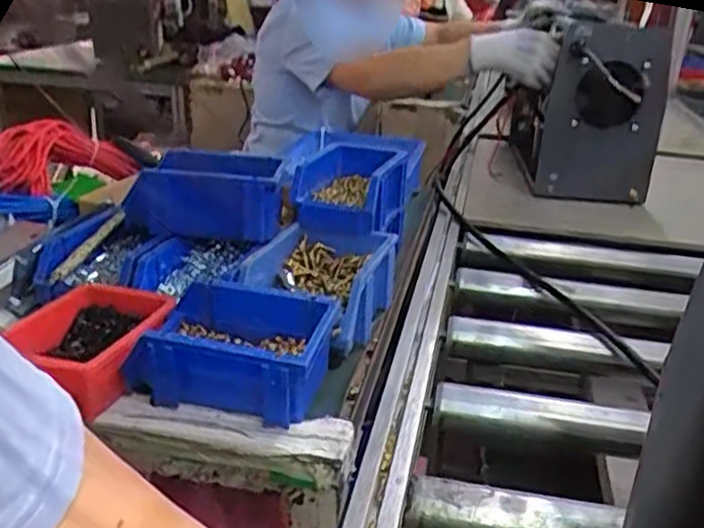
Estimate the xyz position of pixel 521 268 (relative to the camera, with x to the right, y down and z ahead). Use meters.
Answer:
(0.233, 0.007, 0.958)

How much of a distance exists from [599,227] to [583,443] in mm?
470

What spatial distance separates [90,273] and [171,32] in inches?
74.31

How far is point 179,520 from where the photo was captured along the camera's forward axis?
0.329m

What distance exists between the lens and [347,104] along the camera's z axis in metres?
1.421

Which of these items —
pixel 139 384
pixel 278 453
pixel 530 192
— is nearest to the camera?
pixel 278 453

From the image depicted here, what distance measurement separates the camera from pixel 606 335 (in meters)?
0.823

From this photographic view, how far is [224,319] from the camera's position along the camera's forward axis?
65.3cm

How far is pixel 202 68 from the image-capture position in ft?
6.981

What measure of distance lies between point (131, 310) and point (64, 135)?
1.359ft

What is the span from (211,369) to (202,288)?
0.097m

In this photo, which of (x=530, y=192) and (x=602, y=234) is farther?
(x=530, y=192)

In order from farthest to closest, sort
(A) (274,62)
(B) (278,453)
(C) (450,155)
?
(C) (450,155) > (A) (274,62) > (B) (278,453)

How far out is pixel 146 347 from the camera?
56.9 centimetres

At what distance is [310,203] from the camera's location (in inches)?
31.86

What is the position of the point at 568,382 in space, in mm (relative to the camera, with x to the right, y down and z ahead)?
(262, 144, 843)

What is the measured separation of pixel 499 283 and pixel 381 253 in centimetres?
24.2

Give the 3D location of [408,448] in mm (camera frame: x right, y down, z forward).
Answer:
(48, 156, 596)

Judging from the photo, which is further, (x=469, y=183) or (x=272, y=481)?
(x=469, y=183)

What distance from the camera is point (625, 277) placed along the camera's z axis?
1029mm

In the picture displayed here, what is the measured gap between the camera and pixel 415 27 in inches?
64.48

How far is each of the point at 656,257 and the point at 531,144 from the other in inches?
21.58

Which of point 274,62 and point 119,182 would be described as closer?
point 119,182
